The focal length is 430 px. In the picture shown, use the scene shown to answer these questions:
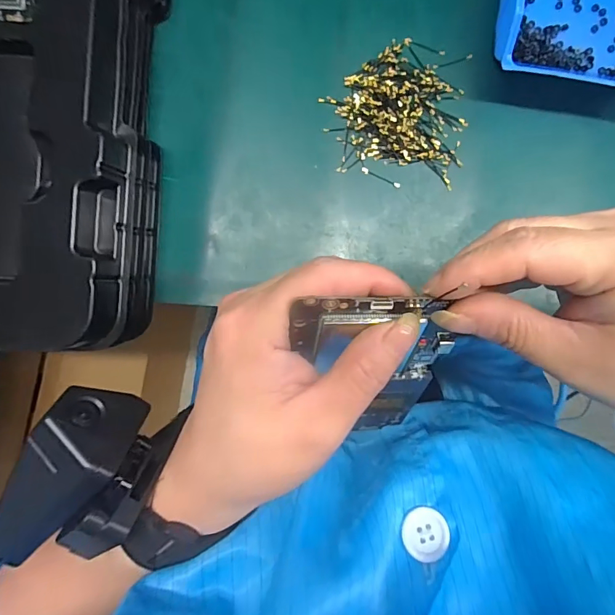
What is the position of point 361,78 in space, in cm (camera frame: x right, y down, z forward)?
(3.7, -15.3, 26.5)

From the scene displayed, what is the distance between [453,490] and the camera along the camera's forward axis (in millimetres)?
200

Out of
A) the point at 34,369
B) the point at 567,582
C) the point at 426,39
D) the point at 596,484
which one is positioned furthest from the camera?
the point at 34,369

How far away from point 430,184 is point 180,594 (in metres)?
0.242

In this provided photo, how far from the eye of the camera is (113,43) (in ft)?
0.821

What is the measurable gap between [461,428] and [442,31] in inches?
9.94

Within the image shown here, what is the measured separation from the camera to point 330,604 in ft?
0.525

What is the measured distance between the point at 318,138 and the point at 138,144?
0.108m

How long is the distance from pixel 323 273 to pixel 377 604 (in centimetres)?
12.5

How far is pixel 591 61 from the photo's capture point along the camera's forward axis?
24.5 cm

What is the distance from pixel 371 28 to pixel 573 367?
24.8cm

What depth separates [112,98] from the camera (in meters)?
0.254

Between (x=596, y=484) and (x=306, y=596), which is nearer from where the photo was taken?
(x=306, y=596)

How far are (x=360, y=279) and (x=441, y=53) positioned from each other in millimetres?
206

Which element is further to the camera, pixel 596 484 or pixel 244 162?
pixel 244 162

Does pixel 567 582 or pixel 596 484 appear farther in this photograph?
pixel 596 484

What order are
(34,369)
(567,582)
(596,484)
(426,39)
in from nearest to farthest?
(567,582)
(596,484)
(426,39)
(34,369)

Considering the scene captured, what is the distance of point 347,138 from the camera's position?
0.884 feet

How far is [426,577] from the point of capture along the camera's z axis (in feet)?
0.590

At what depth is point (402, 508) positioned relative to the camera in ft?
0.635

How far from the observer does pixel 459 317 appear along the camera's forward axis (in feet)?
0.483

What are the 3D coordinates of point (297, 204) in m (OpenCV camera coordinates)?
(-0.005, -0.069, 0.278)

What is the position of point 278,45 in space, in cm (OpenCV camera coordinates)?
(-1.8, -17.7, 27.3)
